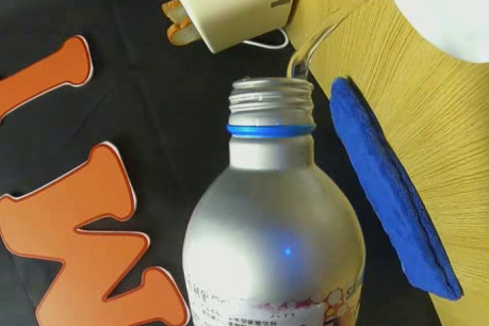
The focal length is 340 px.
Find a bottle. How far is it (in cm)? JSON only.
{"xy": [273, 233], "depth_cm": 9.2}
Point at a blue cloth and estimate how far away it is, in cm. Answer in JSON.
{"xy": [386, 183], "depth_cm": 39.1}
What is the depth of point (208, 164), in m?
0.52
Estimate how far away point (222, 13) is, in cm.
36.1
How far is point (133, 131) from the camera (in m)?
0.53
